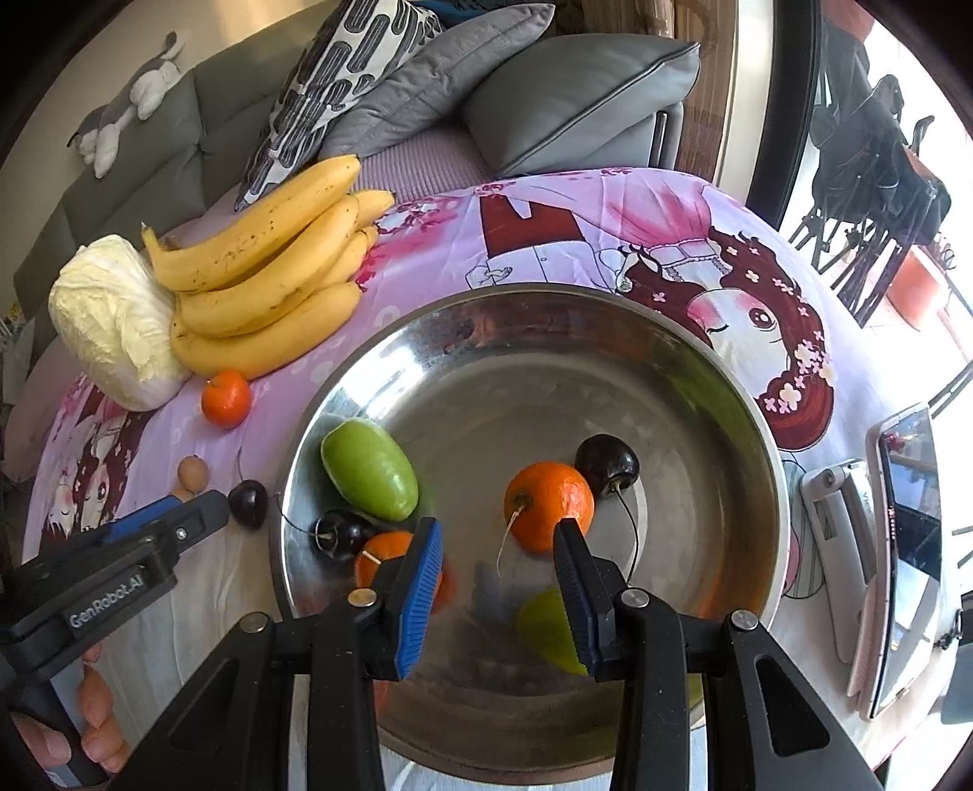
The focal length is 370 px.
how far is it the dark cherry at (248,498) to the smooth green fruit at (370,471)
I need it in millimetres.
87 millimetres.
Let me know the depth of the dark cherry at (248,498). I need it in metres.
0.175 metres.
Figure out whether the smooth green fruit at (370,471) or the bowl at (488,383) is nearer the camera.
The smooth green fruit.
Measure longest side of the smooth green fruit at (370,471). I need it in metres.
0.053 metres.
